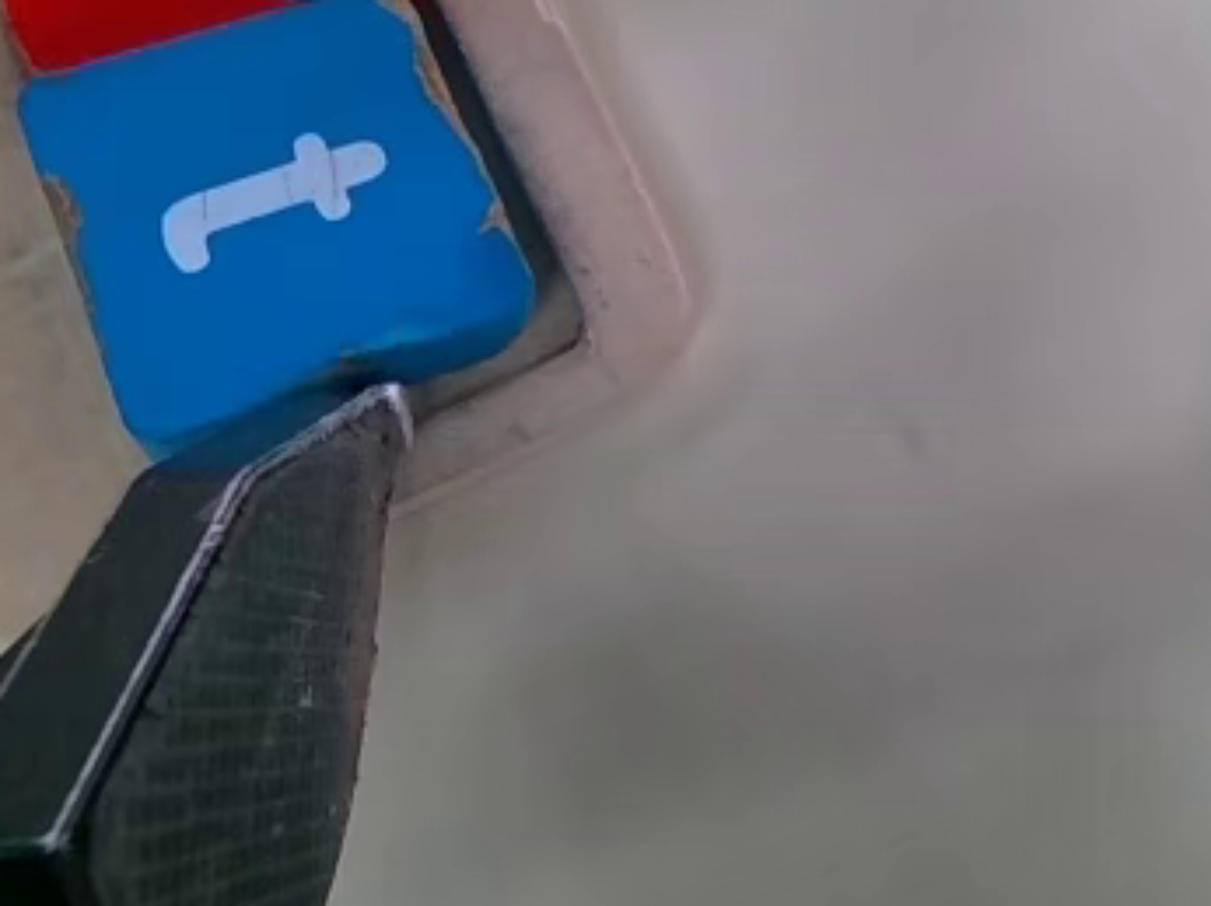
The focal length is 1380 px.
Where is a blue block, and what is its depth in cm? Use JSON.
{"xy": [278, 197], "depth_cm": 10.5}
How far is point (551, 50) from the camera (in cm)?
11.8
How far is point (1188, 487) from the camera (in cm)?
11.7
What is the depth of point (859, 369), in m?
0.117
